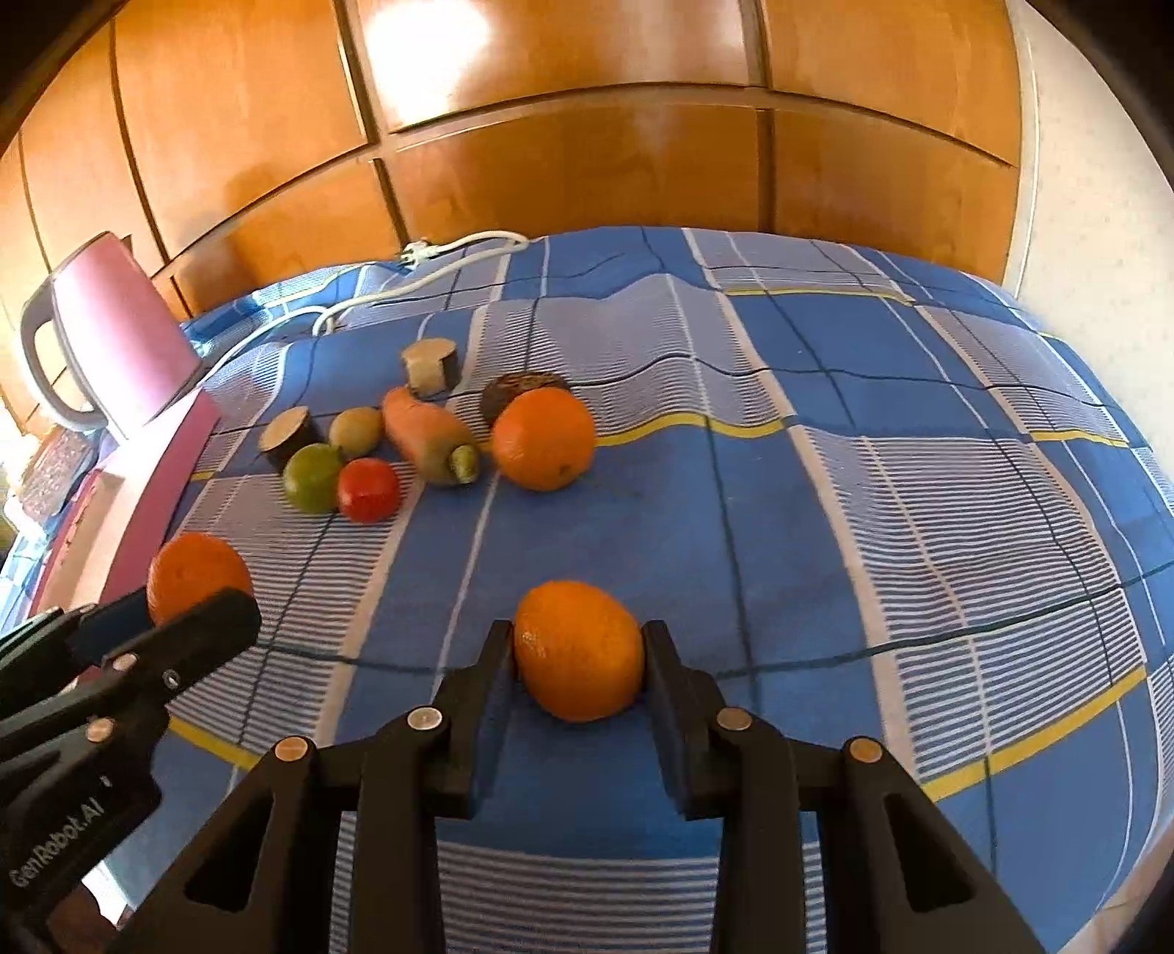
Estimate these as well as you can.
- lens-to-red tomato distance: 6.8 inches
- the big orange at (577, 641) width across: 1.3 inches
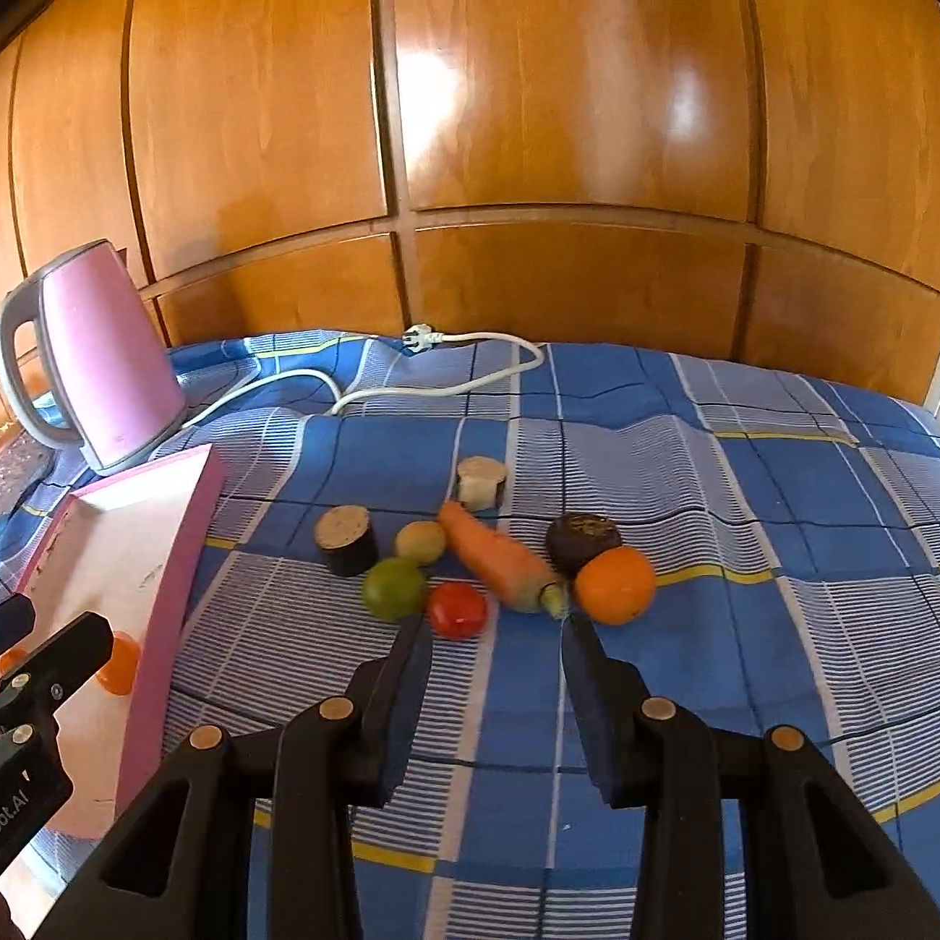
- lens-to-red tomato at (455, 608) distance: 8.2 inches
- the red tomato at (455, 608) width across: 1.1 inches
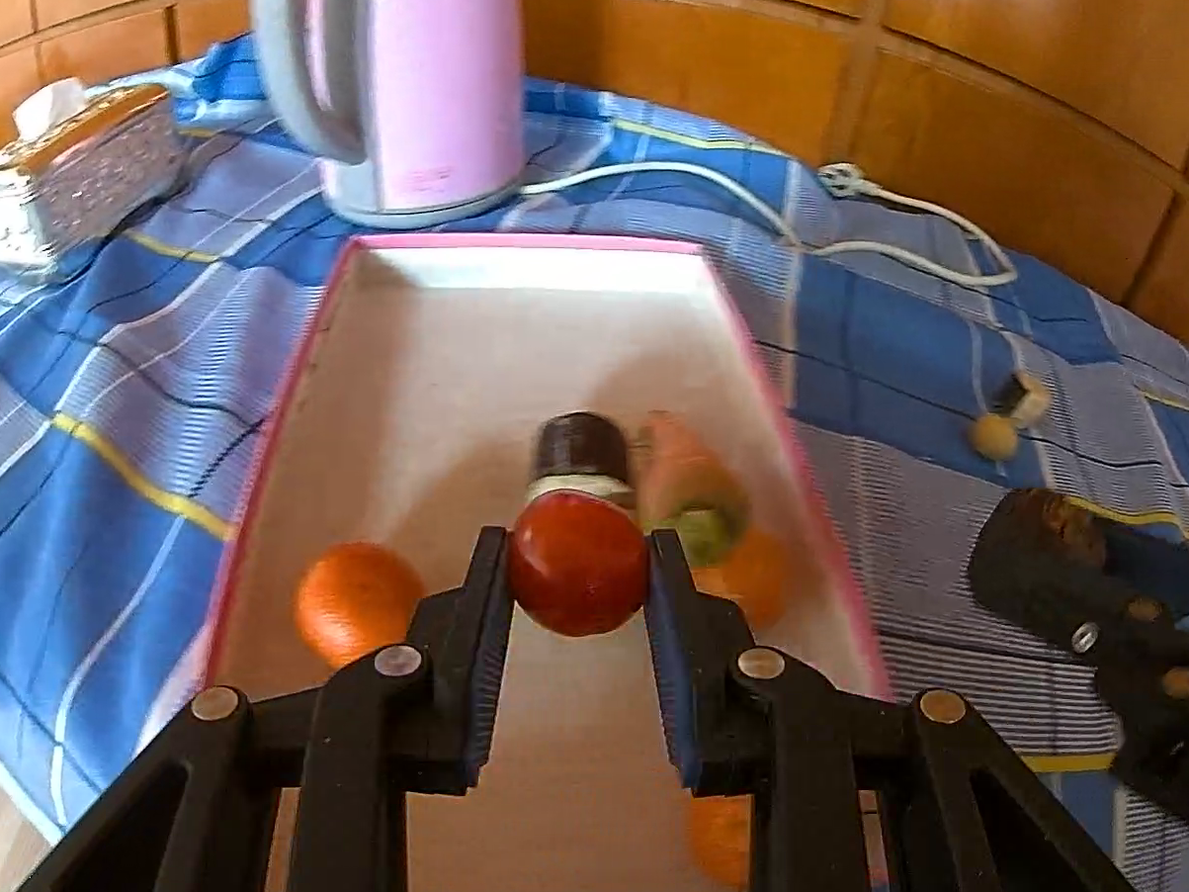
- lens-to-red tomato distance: 4.2 inches
